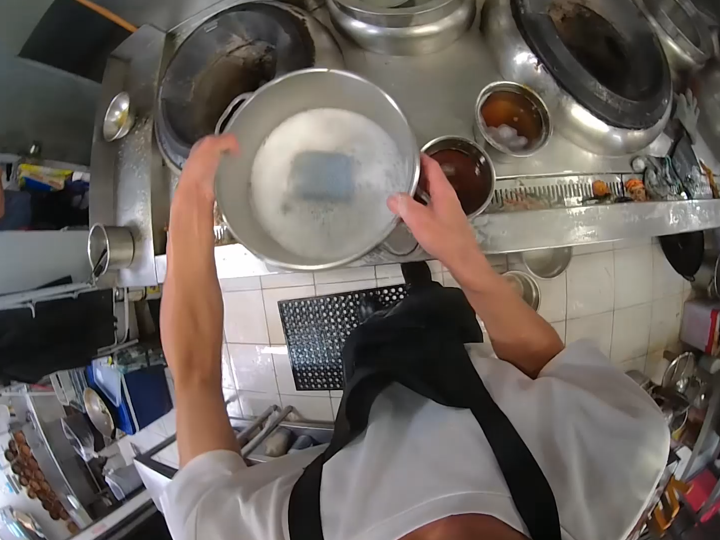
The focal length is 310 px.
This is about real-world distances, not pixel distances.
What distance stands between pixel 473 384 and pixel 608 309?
1.452 metres

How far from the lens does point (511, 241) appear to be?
557mm

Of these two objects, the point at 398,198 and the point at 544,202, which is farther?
the point at 544,202

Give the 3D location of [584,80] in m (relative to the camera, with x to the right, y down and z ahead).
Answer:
(0.462, -0.367, 0.411)

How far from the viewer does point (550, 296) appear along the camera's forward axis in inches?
50.37

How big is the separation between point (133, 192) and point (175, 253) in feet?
2.324

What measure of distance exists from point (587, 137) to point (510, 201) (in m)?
0.251

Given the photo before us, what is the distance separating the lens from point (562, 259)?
3.527 feet

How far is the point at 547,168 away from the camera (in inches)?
23.18

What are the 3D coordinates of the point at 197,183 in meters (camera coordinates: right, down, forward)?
(-0.199, -0.106, 0.334)

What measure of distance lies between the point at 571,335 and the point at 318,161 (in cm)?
150.8

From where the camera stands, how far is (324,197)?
1.527 feet

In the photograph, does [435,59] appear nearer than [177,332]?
No

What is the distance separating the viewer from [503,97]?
544 millimetres

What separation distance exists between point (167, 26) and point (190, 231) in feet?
3.337

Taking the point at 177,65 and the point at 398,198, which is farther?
the point at 177,65

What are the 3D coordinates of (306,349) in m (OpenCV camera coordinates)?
(-0.272, 0.412, 1.555)

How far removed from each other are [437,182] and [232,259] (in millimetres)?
552

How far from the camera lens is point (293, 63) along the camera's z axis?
54.3 centimetres

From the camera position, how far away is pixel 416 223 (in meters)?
0.326

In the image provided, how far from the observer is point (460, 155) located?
58.0 centimetres
